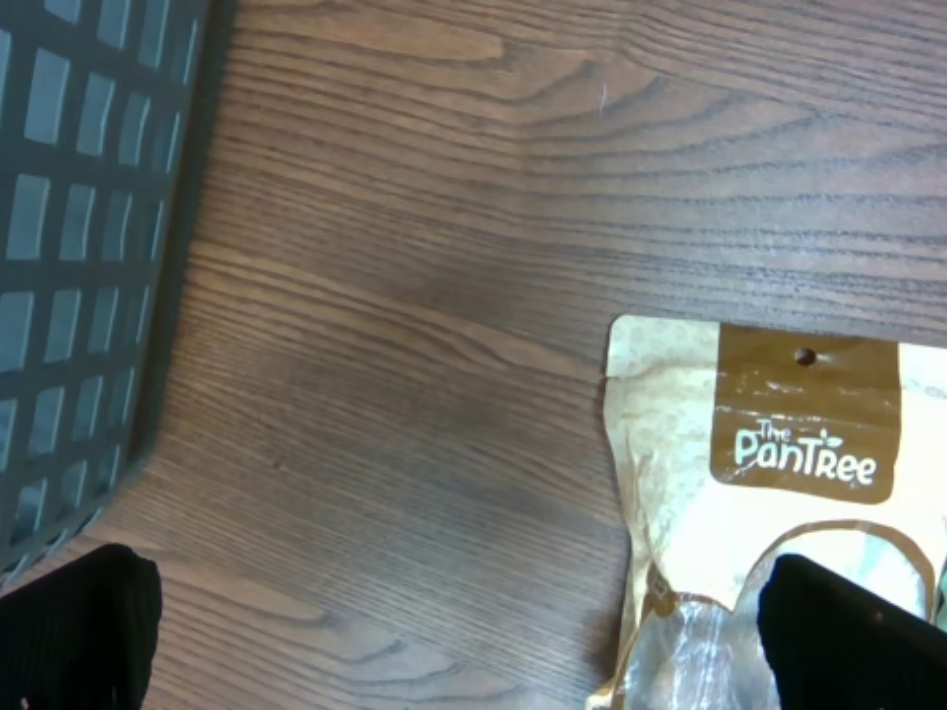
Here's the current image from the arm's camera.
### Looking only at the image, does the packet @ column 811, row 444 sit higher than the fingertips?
yes

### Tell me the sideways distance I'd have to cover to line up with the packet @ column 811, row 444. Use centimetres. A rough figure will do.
14 centimetres to the right

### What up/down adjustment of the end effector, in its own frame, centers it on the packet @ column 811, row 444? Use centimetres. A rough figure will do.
7 centimetres down

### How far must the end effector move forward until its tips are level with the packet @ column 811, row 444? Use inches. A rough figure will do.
roughly 5 inches

